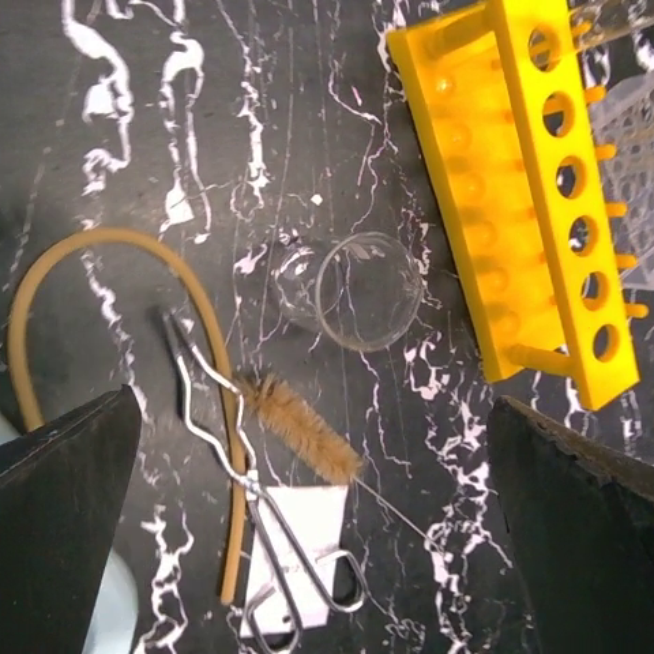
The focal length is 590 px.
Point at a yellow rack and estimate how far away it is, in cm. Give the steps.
Position in the image: (563, 307)
Endpoints: (448, 232), (601, 187)
Apparent size = sqrt((601 - 448)^2 + (232 - 187)^2) = 159 px
Actual size ≈ 9.3 cm
Distance = focal length * actual size / apparent size = 590 * 9.3 / 159 = 34.5 cm
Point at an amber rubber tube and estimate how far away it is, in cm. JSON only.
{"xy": [109, 235], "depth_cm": 29.2}
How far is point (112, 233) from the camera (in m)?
0.29
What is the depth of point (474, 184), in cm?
36.6
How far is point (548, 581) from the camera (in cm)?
10.8
